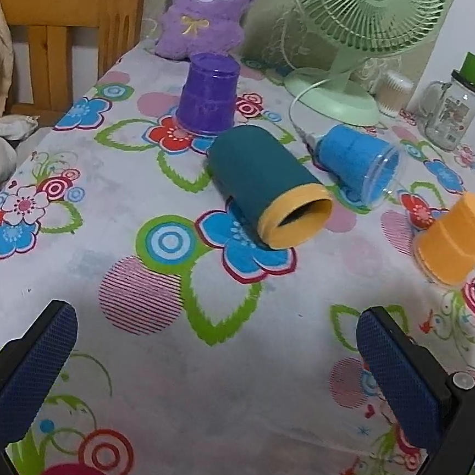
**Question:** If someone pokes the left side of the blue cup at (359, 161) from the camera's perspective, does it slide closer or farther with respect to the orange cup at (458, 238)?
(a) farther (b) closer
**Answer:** (b)

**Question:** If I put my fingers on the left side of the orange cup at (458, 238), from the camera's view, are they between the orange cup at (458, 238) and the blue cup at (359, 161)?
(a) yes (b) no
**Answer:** (a)

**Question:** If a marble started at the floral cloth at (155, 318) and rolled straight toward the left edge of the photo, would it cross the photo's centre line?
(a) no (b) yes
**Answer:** (a)

